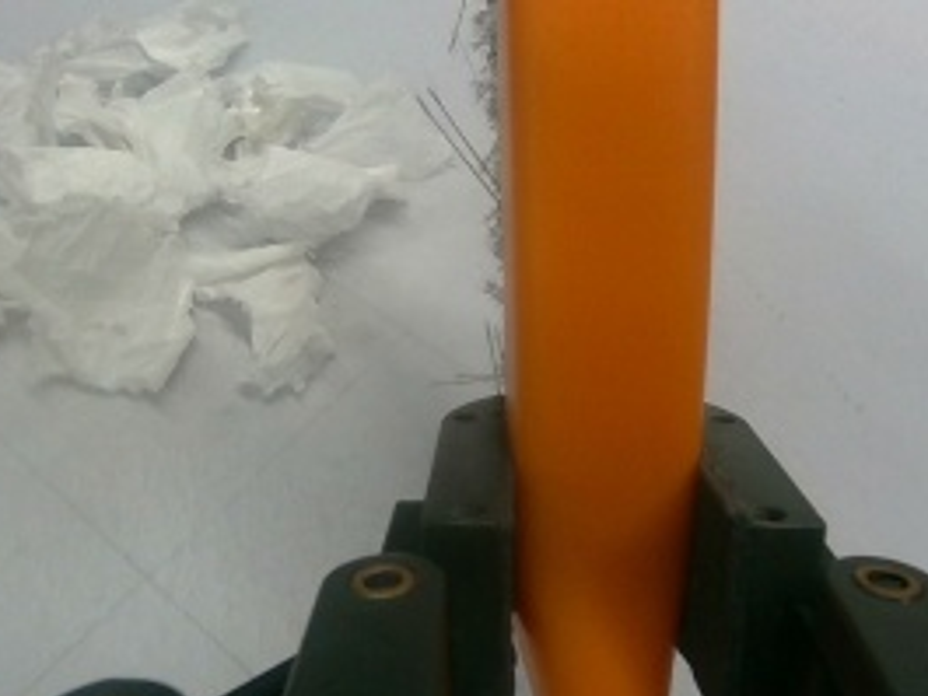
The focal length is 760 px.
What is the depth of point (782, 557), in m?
0.075
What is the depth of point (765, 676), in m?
0.078
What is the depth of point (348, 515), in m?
0.187
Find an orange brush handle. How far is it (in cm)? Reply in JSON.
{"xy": [611, 61], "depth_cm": 7.6}
